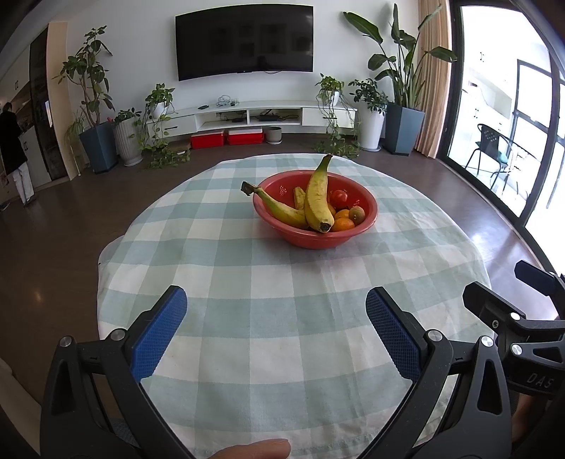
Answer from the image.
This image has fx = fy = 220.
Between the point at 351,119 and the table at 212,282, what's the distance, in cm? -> They're about 205.6 centimetres apart.
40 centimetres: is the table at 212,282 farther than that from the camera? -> nope
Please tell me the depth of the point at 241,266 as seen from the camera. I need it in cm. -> Close to 28.7 centimetres.
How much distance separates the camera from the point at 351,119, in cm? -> It's roughly 181.5 centimetres from the lens.
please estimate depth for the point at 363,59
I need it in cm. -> Its depth is about 164.1 centimetres.
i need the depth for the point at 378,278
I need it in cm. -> Looks like 26.5 centimetres.
